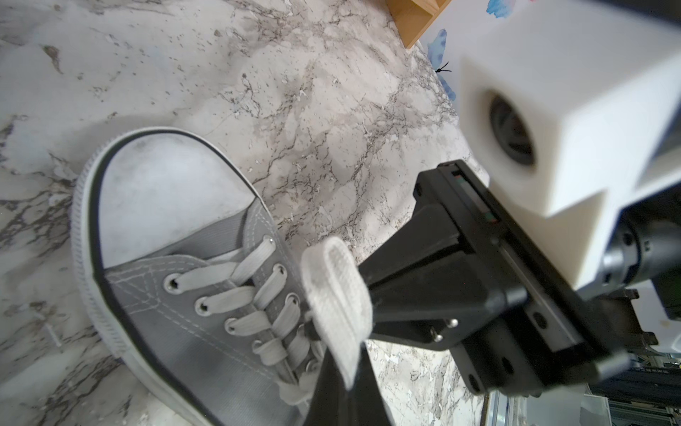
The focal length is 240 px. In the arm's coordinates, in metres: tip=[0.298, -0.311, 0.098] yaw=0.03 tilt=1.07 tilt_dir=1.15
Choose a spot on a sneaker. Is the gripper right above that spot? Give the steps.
Sneaker: at (188, 272)
Where the gripper would land: (263, 347)
Error right in the image ≈ -0.056 m
Error up in the image ≈ 0.030 m
Image right, in the arm's axes = (cos(yaw), sin(yaw)) = (cos(0.03), sin(0.03)) = (1.000, 0.030)
Image up, in the arm's axes = (-sin(yaw), cos(yaw)) = (-0.030, 1.000)
Move = error right × image right + error up × image up = -0.056 × (1.000, 0.030) + 0.030 × (-0.030, 1.000) = (-0.057, 0.028) m
Target = tip + move = (0.298, -0.311) + (-0.057, 0.028) = (0.241, -0.283) m
Distance to move = √((-0.057)² + 0.028²) = 0.064 m
Lined up (within 0.02 m)? 0.064 ≥ 0.02, so no
